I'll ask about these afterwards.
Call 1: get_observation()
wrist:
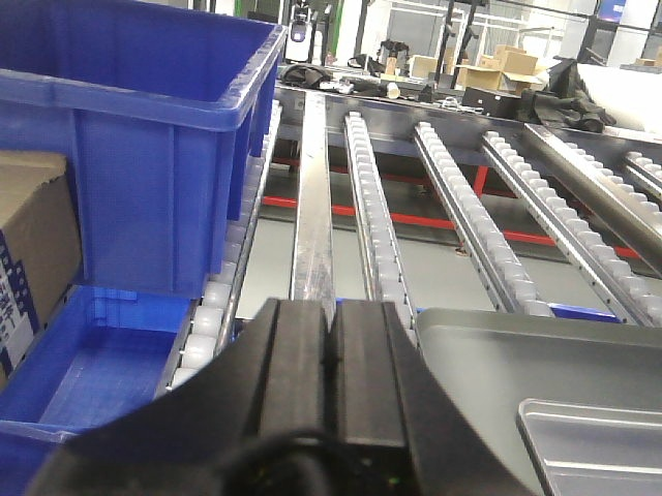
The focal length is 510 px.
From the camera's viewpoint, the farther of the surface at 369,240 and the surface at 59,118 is the surface at 369,240.
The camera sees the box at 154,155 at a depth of 345 millimeters.
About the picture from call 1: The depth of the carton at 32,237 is 378 millimeters.
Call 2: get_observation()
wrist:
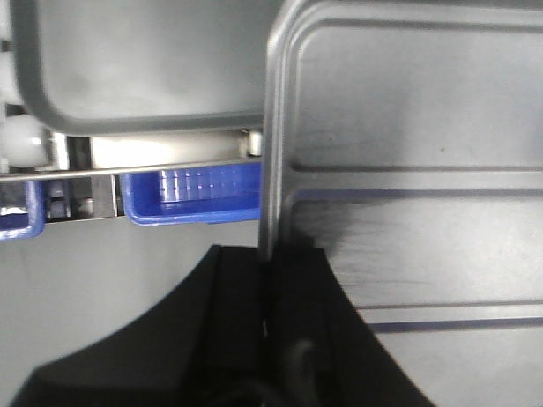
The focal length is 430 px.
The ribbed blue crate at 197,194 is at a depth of 780 millimeters.
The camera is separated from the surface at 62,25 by 249 millimeters.
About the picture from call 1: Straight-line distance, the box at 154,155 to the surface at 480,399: 295 millimeters.
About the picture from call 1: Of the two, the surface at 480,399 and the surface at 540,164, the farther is the surface at 540,164.
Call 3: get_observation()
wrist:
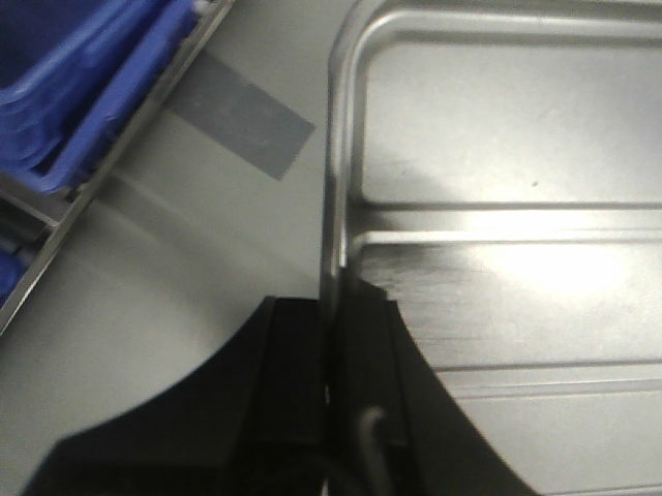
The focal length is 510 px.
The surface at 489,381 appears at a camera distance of 163 millimeters.
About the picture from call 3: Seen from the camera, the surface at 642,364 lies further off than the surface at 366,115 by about 29 millimeters.
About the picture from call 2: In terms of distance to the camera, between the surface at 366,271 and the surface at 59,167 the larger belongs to the surface at 59,167.
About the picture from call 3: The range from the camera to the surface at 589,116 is 151 millimeters.
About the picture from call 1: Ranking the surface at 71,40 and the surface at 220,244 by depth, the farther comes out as the surface at 71,40.
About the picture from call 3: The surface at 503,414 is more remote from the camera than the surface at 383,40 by 34 millimeters.
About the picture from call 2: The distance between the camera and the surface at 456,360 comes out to 150 millimeters.
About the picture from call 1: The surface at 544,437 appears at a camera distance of 367 millimeters.
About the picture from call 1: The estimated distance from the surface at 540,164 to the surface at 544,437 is 826 millimeters.
